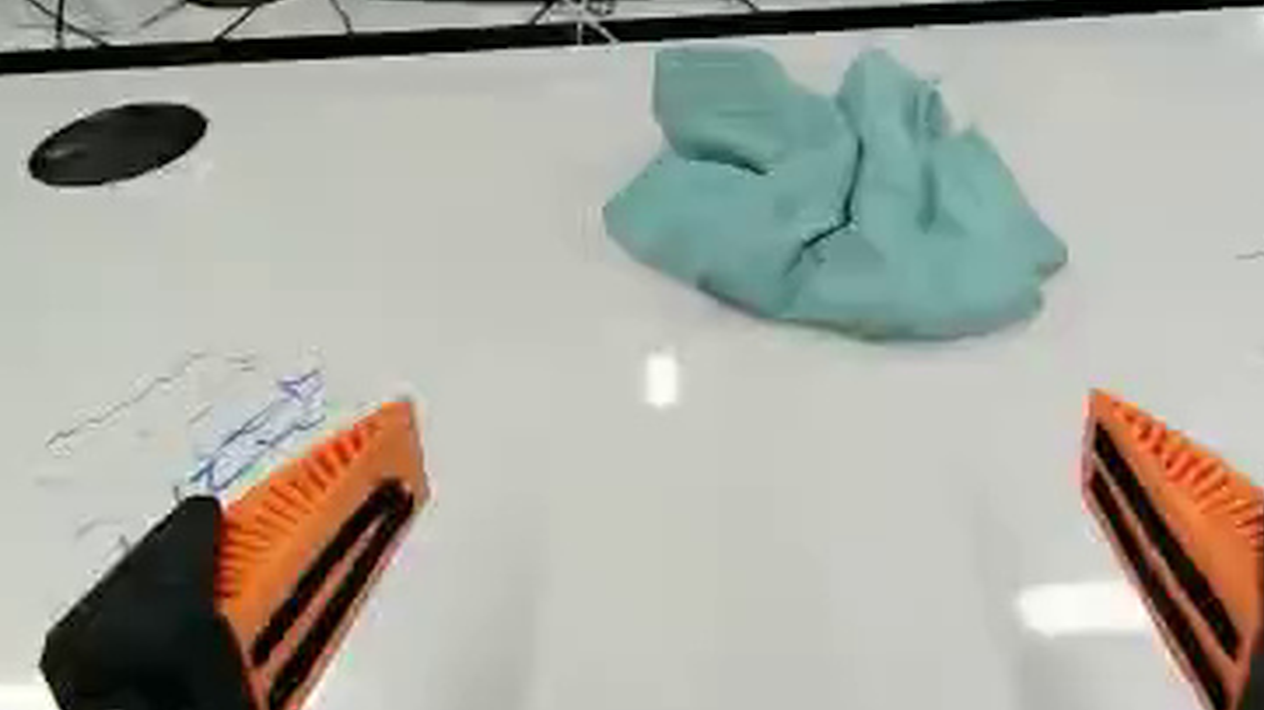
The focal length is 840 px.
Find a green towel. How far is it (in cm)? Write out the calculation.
Position in the image: (852, 215)
Edges: (662, 130), (1061, 263)
Apparent size = √((1061 - 662)² + (263 - 130)²) = 421 px
Real size ≈ 20.9 cm
Depth = focal length × real size / apparent size = 840 × 20.9 / 421 = 41.7 cm
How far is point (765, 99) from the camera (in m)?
0.439
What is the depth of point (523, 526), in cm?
28.8
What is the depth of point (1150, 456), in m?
0.150
